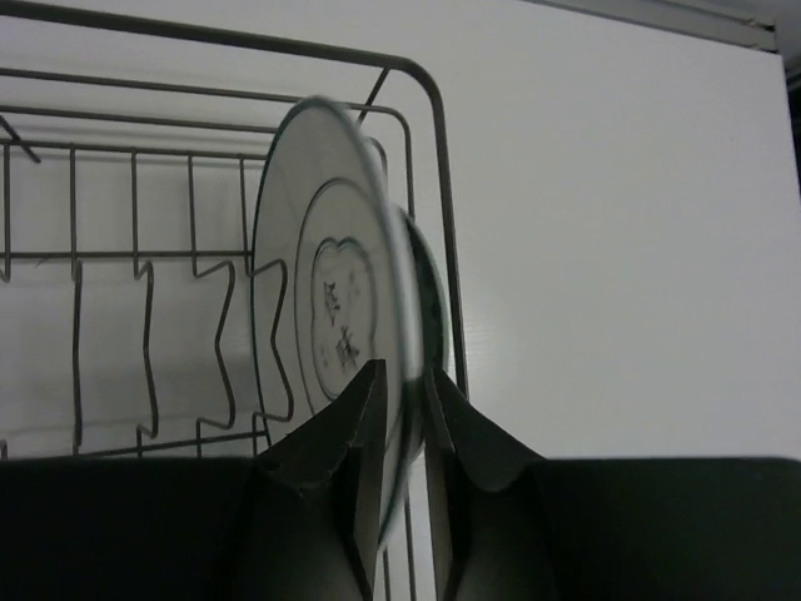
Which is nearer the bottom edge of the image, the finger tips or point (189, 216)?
the finger tips
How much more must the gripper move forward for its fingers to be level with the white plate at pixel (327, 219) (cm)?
roughly 8.0cm
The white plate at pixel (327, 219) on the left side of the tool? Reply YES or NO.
YES
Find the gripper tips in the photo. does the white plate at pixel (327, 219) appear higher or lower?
higher
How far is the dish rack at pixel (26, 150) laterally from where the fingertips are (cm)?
left by 21.6cm
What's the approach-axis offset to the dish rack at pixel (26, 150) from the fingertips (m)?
roughly 0.172m
